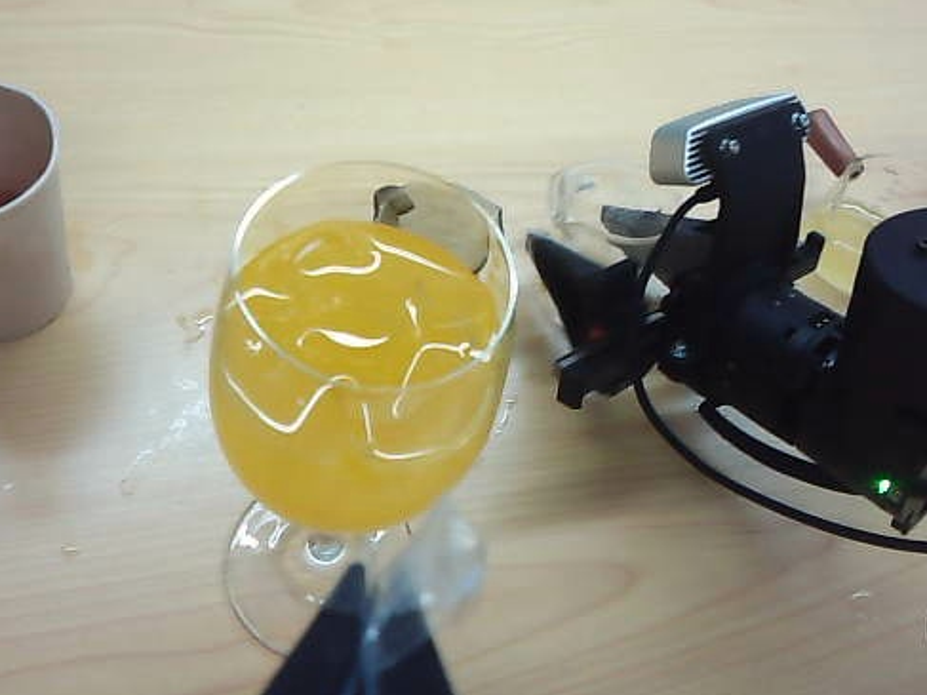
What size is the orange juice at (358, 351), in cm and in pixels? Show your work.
True size ≈ 7.9 cm
Edges: (316, 526), (390, 226)
Apparent size = √((390 - 316)² + (526 - 226)²) = 309 px
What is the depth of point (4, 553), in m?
0.330
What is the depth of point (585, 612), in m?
0.356
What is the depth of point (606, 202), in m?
0.500
